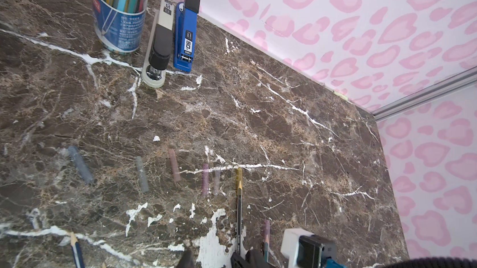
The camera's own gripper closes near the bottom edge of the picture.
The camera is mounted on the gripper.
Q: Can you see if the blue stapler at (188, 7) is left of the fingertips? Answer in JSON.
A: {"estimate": true}
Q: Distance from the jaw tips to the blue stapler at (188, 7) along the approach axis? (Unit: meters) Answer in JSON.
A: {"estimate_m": 0.346}
